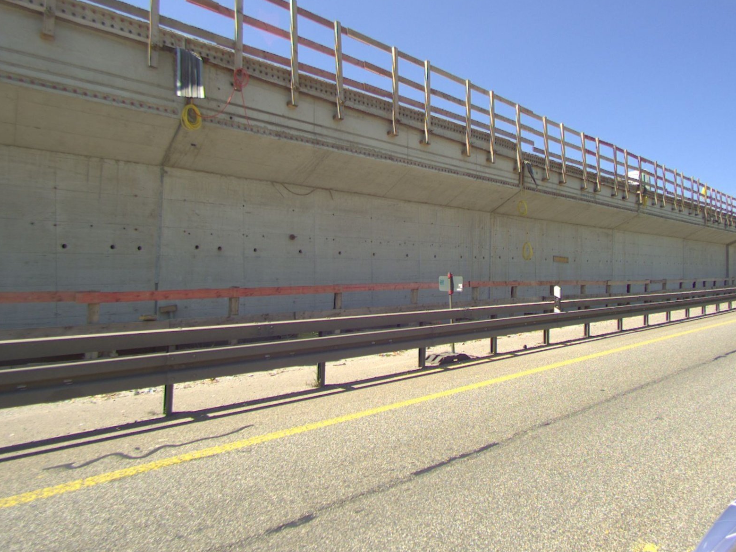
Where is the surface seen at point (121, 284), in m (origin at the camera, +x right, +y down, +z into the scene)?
(-4.31, 0.13, 8.21)

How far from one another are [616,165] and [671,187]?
6269mm

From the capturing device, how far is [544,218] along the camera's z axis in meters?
17.4

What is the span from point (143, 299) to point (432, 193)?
8.21m

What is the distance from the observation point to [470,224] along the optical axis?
14.6 metres

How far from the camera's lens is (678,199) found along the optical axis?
23.3 metres

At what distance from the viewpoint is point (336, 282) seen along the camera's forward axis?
11231mm

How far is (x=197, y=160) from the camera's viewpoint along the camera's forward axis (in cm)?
880

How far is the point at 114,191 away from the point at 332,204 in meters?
4.66

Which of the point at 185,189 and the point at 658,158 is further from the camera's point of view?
the point at 658,158

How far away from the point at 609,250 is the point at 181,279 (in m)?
18.8

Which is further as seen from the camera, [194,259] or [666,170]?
[666,170]

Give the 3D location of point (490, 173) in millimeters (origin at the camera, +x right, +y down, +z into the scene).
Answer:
(3506, -2842, 13374)

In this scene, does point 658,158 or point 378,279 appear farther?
point 658,158

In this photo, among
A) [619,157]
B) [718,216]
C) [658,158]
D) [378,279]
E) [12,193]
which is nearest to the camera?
[12,193]

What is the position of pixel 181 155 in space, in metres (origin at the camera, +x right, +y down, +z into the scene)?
(-3.43, -2.13, 8.60)

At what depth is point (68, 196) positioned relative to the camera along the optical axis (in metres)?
7.72

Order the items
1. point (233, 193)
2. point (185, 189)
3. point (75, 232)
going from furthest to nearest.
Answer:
point (233, 193) > point (185, 189) > point (75, 232)

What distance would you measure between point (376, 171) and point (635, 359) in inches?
257

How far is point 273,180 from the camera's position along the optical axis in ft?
33.3

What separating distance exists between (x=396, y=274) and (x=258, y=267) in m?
4.02

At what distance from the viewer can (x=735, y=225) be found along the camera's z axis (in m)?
30.8

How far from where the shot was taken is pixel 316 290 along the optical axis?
8907mm
